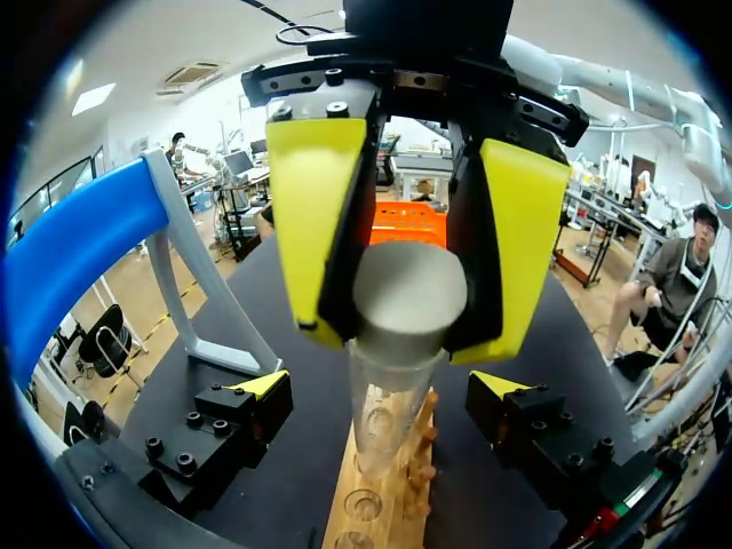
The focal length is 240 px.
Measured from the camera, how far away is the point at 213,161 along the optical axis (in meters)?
1.87

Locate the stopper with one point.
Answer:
(408, 300)

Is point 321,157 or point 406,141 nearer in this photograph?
point 321,157

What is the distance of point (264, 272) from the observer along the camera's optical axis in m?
0.45

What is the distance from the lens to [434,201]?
7.306ft

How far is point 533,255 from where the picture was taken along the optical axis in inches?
2.44

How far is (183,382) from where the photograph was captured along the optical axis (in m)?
0.24

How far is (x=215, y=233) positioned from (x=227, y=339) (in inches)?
107.95

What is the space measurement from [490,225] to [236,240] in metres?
2.57

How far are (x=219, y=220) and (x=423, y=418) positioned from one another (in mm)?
3162

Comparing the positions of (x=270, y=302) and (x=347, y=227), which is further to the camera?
(x=270, y=302)

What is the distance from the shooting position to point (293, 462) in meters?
0.18

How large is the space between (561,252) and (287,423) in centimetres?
294.4

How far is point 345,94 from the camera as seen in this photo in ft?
0.21

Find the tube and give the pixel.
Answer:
[383,427]

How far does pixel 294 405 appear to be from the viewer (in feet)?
0.79

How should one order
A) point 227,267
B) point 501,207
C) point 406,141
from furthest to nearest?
point 406,141
point 227,267
point 501,207

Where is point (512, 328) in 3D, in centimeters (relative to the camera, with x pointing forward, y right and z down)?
(6.2, 3.9, 1.2)

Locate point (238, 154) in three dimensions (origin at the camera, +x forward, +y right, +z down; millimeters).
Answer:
(1707, -1259, -1192)
